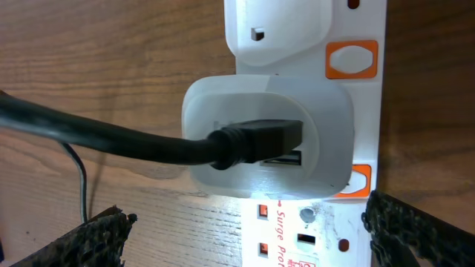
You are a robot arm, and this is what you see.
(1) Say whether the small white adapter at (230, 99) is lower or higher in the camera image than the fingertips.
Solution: Higher
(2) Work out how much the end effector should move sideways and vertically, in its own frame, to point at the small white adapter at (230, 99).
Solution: 0.2 cm to the left / 4.6 cm up
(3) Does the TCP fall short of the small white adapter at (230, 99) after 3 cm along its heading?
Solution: Nope
